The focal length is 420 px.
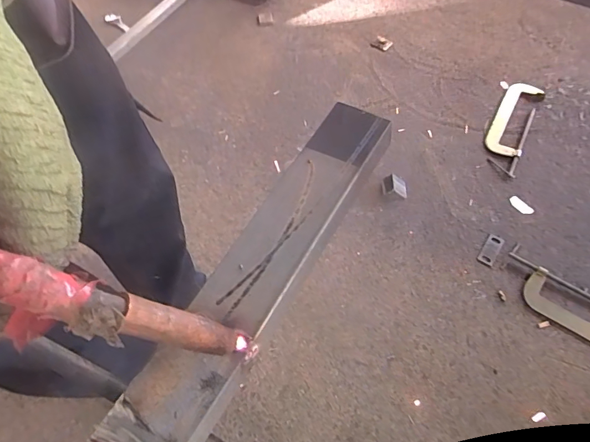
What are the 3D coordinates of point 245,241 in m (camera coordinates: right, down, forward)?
(-0.033, 0.014, 0.283)

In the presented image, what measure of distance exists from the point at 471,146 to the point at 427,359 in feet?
2.344

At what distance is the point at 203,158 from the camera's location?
1322 millimetres

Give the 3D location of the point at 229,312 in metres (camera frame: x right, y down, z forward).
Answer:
(-0.040, 0.056, 0.262)

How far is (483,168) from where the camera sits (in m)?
1.282

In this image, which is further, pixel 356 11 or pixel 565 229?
pixel 356 11

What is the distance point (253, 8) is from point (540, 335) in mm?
1587

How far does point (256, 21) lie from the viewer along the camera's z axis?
172.3 cm

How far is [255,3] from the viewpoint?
176.4cm

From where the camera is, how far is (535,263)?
1118 mm

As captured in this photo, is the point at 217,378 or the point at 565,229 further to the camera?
the point at 565,229

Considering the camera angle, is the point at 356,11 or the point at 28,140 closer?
the point at 28,140

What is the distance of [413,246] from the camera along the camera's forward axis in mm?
1148

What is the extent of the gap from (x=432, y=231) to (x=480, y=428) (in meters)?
0.513

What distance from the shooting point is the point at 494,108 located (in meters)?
1.415

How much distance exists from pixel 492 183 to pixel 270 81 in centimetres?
84.0

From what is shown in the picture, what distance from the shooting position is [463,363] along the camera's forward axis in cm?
97.8

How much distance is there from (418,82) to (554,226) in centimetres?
67.2

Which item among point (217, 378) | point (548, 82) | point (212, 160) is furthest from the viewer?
point (548, 82)

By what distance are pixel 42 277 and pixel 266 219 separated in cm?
15.0

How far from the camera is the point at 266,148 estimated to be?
1.335 m

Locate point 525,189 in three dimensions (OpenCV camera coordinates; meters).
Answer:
(0.722, -0.100, 1.274)

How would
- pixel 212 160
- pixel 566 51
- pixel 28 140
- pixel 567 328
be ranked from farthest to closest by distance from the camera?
1. pixel 566 51
2. pixel 212 160
3. pixel 567 328
4. pixel 28 140
